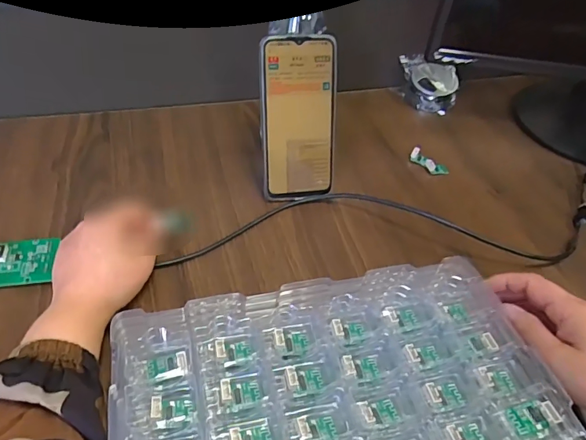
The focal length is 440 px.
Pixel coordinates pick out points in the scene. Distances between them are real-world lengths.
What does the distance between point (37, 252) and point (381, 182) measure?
0.364 meters

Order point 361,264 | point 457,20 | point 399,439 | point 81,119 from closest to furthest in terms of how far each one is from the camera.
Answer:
point 399,439 → point 361,264 → point 81,119 → point 457,20

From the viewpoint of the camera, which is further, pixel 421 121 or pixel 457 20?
pixel 457 20

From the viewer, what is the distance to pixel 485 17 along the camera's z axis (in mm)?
930

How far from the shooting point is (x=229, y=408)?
27.7 cm

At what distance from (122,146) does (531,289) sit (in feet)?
1.431

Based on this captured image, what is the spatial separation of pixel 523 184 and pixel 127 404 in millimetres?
486

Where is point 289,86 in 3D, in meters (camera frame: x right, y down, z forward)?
(-0.004, -0.131, 0.431)

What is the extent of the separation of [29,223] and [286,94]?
278 mm

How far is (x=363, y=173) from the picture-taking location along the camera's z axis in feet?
1.729

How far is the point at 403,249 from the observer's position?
1.450ft

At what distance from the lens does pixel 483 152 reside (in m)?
0.570

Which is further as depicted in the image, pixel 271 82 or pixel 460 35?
pixel 460 35

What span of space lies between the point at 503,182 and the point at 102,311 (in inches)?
18.22

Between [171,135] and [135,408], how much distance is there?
34.8 centimetres

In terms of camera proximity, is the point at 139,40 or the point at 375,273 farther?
the point at 139,40

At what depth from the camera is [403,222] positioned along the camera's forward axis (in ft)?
1.535

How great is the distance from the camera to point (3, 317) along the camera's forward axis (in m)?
0.340

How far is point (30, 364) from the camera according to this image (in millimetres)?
256

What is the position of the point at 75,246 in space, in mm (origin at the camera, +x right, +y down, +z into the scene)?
(-171, 21, 336)

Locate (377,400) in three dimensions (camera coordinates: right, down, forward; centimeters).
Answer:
(5.6, 12.1, 29.7)

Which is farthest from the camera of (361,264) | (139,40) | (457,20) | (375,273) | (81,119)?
(457,20)

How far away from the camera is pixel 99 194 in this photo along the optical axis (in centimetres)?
44.9
